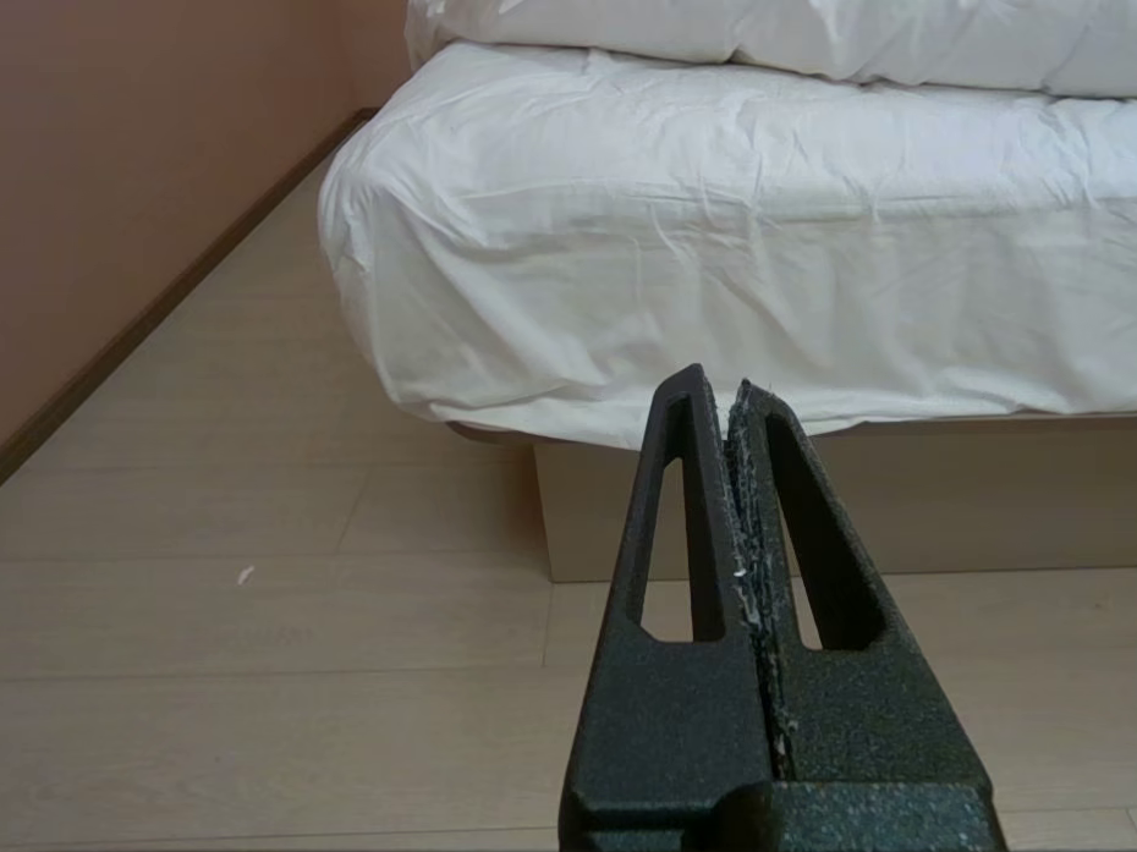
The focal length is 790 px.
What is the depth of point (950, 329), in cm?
74.2
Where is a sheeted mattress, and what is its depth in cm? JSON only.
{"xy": [928, 252], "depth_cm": 70.1}
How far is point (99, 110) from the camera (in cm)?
141.9
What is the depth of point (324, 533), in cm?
110.0
